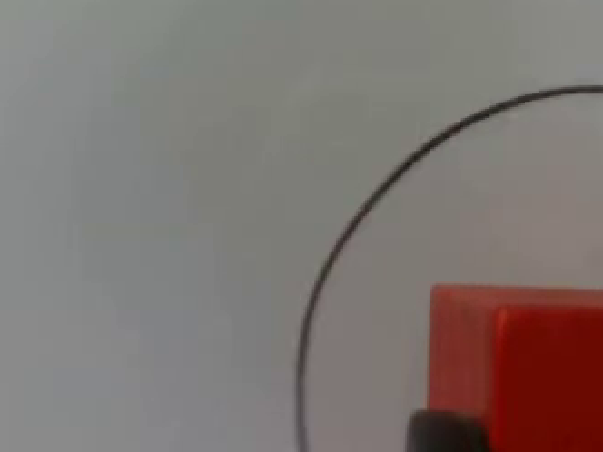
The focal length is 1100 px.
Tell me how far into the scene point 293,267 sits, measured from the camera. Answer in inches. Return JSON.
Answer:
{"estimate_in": 6.9}
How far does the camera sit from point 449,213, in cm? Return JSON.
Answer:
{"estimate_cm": 17.3}
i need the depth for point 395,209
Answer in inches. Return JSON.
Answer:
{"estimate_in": 6.8}
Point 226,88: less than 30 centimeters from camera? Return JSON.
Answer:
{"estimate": true}
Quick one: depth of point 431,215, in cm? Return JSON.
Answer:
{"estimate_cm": 17.3}
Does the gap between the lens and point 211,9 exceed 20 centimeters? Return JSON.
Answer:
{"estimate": false}
